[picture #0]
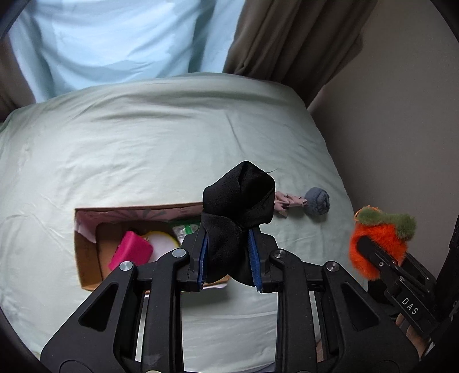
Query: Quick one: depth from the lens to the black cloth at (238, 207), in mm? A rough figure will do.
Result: 106 mm
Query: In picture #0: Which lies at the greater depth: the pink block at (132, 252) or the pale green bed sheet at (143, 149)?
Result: The pale green bed sheet
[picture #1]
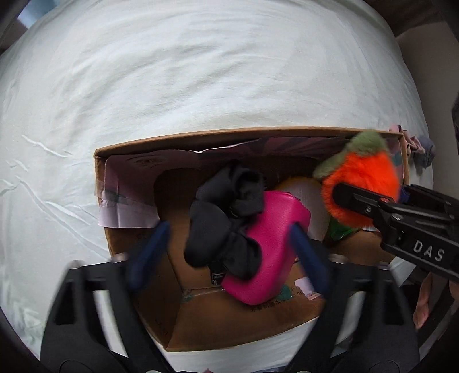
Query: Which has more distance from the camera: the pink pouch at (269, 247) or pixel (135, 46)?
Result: Pixel (135, 46)
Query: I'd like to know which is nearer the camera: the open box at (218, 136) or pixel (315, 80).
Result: The open box at (218, 136)
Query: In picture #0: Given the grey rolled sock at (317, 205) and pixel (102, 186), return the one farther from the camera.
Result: The grey rolled sock at (317, 205)
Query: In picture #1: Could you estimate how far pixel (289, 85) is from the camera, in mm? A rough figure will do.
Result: 220 mm
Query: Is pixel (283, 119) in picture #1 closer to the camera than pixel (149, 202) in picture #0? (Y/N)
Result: Y
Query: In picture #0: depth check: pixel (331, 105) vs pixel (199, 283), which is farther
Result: Pixel (331, 105)
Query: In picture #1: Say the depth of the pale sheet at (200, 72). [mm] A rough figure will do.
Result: 199 mm
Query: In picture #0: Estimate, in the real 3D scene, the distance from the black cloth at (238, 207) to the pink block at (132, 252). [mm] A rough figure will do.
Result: 330 mm
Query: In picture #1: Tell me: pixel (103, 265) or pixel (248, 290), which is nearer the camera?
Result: Pixel (103, 265)
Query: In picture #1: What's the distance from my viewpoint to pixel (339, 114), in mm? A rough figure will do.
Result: 236 mm
